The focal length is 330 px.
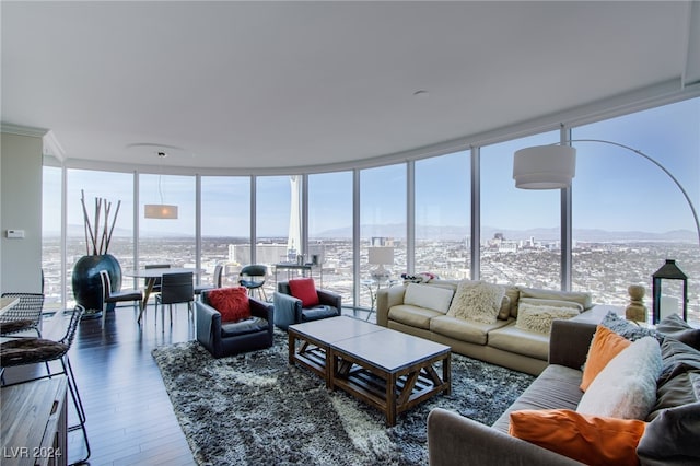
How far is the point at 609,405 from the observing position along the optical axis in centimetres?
137

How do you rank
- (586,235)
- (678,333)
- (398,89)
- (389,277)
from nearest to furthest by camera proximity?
(678,333)
(398,89)
(586,235)
(389,277)

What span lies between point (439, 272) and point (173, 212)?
4.85 metres

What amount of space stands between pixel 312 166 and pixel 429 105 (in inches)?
140

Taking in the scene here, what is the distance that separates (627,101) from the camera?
331 cm

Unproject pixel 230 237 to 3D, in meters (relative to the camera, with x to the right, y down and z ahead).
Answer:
(-2.58, 0.11, 7.09)

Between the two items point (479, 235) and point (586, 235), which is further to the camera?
point (479, 235)

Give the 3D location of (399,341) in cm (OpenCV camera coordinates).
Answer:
(47, 102, 308)

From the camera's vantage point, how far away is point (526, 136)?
14.0 ft

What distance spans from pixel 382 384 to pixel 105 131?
4.72 meters

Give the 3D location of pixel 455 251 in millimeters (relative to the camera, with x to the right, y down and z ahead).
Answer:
(1618, 277, 5043)

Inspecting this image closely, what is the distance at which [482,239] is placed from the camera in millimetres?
4719

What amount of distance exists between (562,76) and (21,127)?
618 centimetres

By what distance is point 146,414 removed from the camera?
103 inches

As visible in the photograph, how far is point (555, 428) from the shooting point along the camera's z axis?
1.22 m

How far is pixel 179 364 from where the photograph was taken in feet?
11.6

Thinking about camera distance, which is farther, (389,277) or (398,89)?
(389,277)

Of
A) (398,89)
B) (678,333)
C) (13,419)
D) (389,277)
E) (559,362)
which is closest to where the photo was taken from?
(13,419)

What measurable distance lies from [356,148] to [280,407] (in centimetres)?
398

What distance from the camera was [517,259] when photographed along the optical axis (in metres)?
4.39

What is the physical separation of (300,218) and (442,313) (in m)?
3.77

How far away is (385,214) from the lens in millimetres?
6055

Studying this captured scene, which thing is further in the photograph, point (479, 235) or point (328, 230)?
point (328, 230)
